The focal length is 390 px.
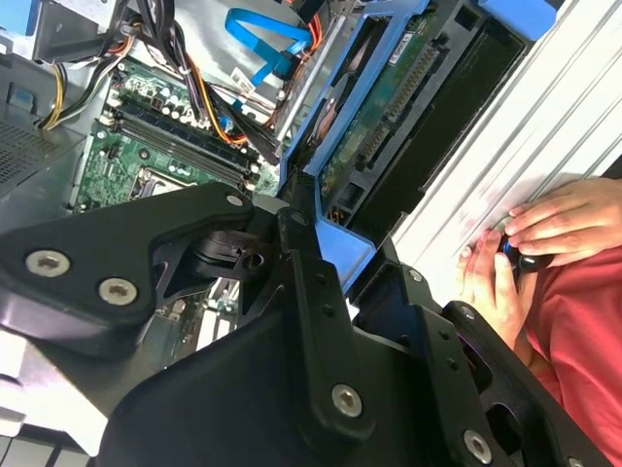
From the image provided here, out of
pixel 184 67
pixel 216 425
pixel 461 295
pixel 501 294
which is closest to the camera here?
pixel 216 425

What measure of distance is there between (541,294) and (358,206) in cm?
76.6

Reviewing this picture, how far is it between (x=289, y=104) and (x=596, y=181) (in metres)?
0.399

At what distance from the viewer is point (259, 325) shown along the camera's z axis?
0.276ft

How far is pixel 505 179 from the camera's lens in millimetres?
470

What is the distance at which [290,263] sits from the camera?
0.320 feet

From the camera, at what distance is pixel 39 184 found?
331mm

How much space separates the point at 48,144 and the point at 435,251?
45.7cm

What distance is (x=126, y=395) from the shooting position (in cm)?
6.1

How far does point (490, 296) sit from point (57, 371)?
1.661ft

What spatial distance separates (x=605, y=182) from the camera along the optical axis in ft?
1.506

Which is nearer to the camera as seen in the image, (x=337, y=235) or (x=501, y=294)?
(x=337, y=235)

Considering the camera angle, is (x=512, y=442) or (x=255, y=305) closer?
(x=512, y=442)

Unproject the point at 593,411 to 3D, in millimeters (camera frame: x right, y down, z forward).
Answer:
(440, 279, 590)

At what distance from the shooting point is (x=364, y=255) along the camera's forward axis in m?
0.136

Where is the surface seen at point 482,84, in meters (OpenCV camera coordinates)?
(0.045, -0.038, 0.099)

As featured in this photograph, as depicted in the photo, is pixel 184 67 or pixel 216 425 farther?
pixel 184 67

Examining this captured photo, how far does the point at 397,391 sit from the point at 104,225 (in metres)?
0.071

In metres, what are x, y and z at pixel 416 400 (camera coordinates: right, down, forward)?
(0.023, 0.036, 0.082)

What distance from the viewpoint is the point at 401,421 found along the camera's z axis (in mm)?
76

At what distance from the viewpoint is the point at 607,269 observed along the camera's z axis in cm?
66.6

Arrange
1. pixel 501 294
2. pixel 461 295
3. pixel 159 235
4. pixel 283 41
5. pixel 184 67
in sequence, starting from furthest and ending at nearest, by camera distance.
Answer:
pixel 461 295, pixel 501 294, pixel 283 41, pixel 184 67, pixel 159 235
